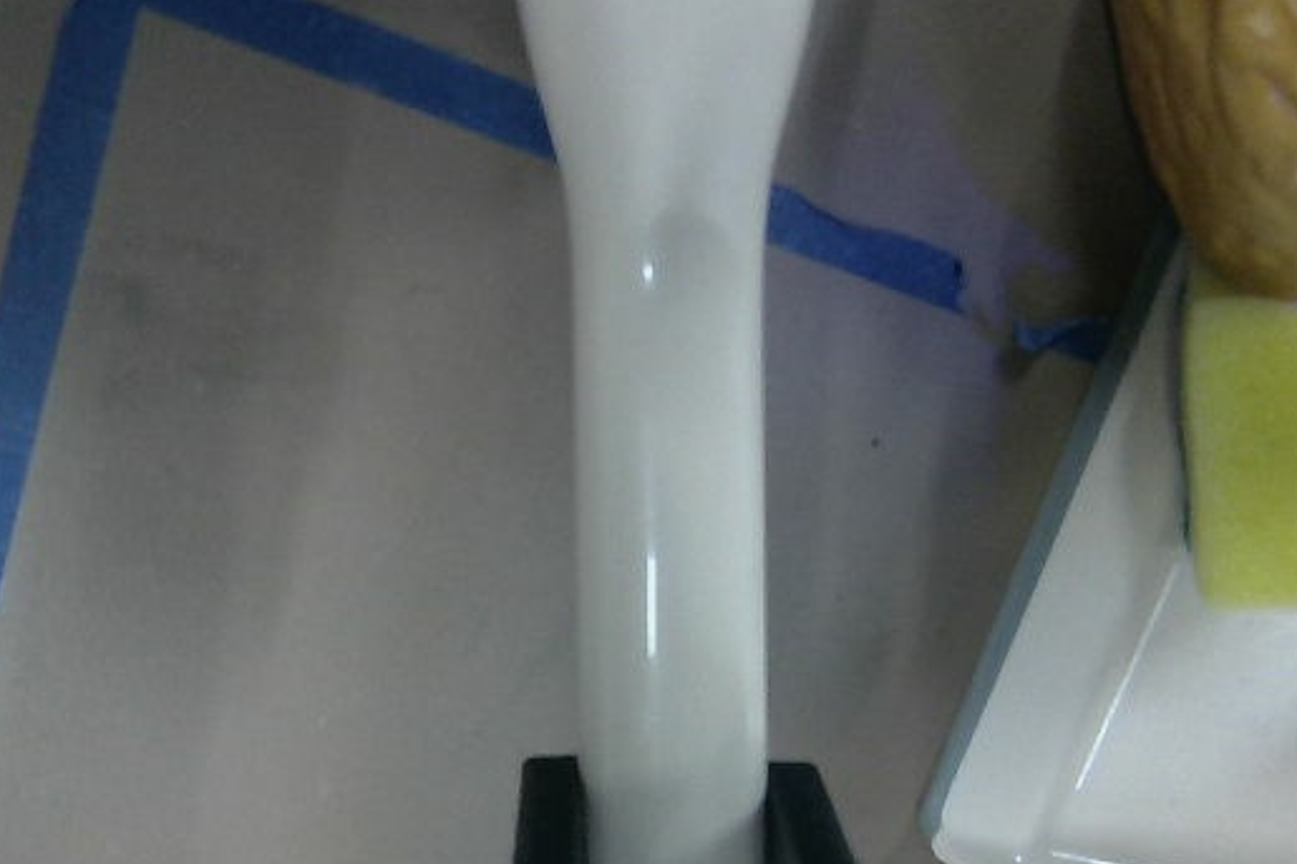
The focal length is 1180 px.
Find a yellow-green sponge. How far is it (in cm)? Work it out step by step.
Pixel: (1278, 381)
Opposite edges: (1278, 303), (1278, 605)
Span in the image = 605 − 303 = 302 px
True span ≈ 5.7 cm
Depth = focal length × true span / span in the image = 1180 × 5.7 / 302 = 22.3 cm
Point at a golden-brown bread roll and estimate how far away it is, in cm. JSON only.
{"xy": [1242, 41], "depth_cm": 18.7}
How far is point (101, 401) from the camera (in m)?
0.19
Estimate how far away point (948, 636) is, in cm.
24.8
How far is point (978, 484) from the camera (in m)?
0.24
